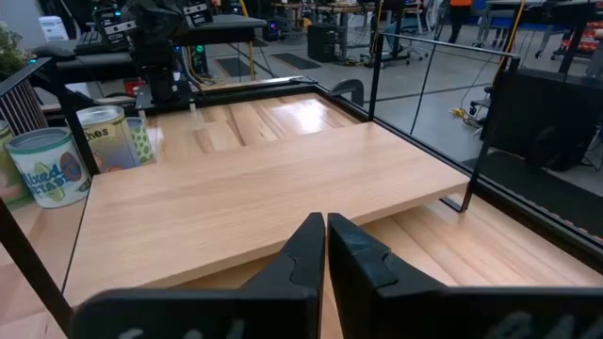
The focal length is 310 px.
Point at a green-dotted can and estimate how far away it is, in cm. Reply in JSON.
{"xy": [141, 141], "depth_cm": 47.9}
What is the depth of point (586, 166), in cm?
214.4
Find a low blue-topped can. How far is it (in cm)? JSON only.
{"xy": [44, 155], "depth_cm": 35.6}
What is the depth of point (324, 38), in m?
4.116
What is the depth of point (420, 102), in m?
3.352
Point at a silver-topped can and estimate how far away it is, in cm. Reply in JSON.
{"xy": [101, 118], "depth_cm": 39.1}
